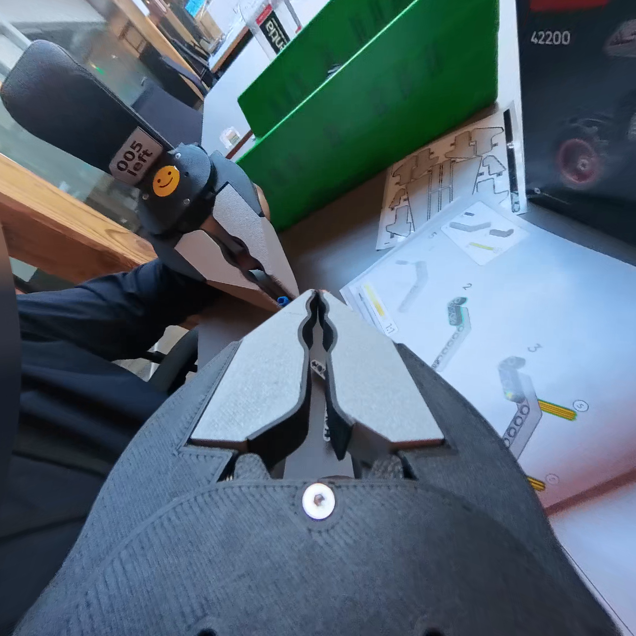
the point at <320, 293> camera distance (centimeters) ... 13.1
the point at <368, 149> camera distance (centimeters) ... 26.4
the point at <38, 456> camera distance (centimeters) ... 25.2
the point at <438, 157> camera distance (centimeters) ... 24.9
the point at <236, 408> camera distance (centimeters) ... 7.2
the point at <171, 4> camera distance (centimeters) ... 441.0
